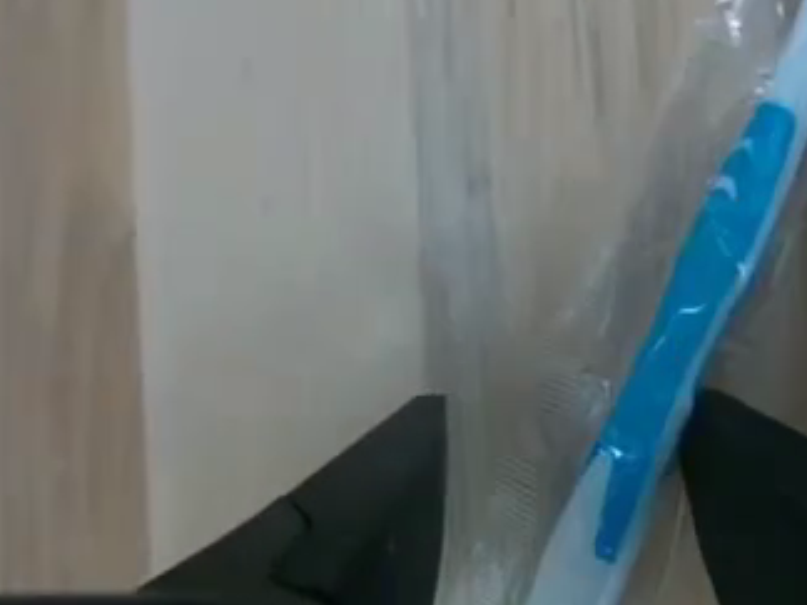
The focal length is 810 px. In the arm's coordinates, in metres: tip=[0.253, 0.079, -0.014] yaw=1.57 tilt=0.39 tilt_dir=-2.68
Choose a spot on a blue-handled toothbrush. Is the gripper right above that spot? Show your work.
Blue-handled toothbrush: at (693, 317)
Spot straight below the gripper: (575, 414)
Offset right in the picture ~ 0.015 m
Offset up in the picture ~ 0.013 m
Picture right, in the arm's axes = (cos(yaw), sin(yaw)) = (cos(1.57), sin(1.57)) = (0.001, 1.000)
Picture up, in the arm's axes = (-sin(yaw), cos(yaw)) = (-1.000, 0.001)
Move = offset right * picture right + offset up * picture up = 0.015 * (0.001, 1.000) + 0.013 * (-1.000, 0.001) = (-0.013, 0.015) m
Goal = tip + move = (0.253, 0.079) + (-0.013, 0.015) = (0.240, 0.094) m
Distance to move = sqrt((-0.013)**2 + 0.015**2) = 0.01985 m
Lined up (within 0.02 m)? 0.01985 < 0.02, so yes
